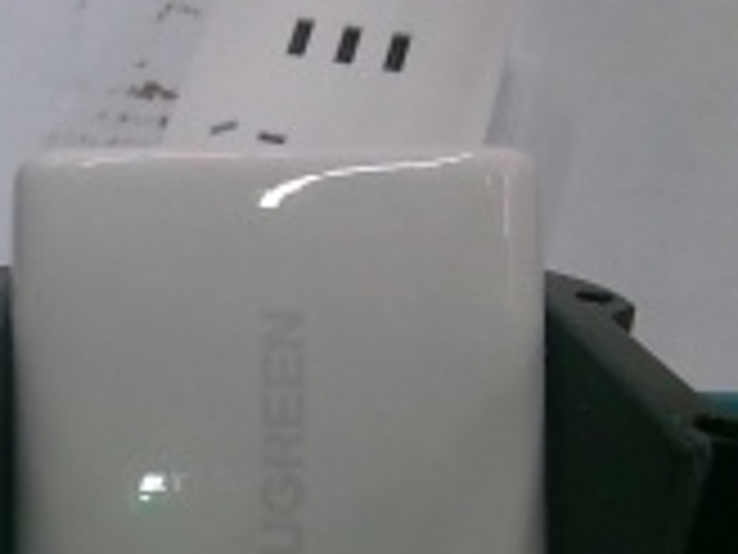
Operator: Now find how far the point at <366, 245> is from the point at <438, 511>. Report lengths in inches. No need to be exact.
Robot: approx. 1 in
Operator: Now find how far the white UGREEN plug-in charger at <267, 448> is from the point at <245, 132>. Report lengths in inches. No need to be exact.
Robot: approx. 8 in
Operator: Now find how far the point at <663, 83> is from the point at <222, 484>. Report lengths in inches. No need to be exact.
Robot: approx. 10 in
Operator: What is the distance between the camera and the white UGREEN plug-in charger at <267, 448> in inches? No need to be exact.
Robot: approx. 3 in
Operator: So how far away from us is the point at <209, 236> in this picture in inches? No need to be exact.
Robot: approx. 4 in
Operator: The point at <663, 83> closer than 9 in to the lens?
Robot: no
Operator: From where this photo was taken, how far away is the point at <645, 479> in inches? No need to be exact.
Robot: approx. 3 in
